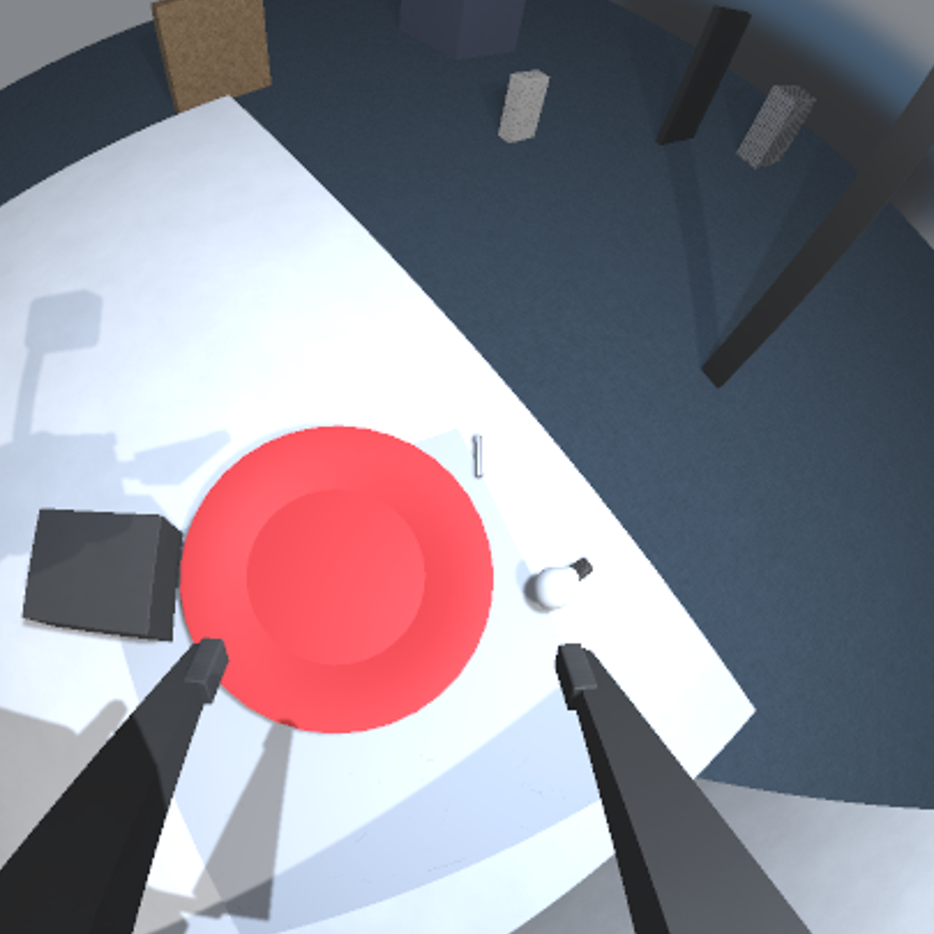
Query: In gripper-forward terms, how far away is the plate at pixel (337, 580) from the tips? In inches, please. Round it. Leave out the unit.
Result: 11
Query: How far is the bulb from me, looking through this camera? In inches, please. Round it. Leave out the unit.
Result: 17
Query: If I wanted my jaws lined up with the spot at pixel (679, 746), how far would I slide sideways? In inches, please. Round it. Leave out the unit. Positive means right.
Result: +10
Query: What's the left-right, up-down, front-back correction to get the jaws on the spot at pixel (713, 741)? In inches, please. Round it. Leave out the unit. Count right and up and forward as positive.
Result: +11, -12, +7
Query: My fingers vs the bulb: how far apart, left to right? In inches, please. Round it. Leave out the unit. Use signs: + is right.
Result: +5
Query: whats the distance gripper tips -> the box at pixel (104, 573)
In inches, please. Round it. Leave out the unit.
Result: 14
